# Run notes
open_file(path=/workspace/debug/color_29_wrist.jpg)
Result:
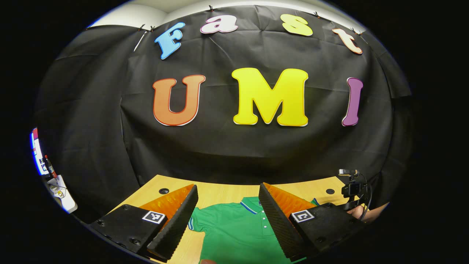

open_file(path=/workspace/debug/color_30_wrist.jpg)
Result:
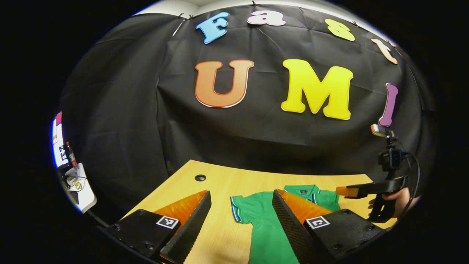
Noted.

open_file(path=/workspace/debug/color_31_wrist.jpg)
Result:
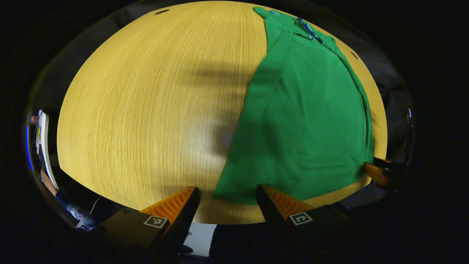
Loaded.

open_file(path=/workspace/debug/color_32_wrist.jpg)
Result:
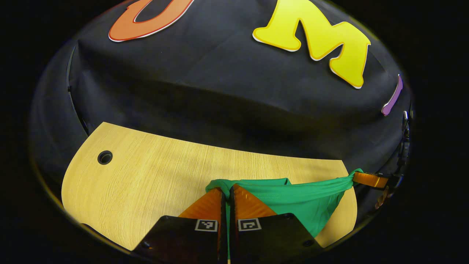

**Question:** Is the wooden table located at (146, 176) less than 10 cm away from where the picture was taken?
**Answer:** No

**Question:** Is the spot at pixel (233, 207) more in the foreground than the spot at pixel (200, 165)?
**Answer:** Yes

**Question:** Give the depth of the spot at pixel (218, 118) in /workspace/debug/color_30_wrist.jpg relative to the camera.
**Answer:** Looks like 47.8 cm.

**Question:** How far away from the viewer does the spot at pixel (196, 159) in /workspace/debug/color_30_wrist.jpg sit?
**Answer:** Roughly 55.5 cm.

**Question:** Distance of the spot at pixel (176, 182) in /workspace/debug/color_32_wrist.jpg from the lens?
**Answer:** Depth: 22.7 cm.

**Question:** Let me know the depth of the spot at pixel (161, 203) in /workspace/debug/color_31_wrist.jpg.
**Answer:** It's 7.5 cm away.

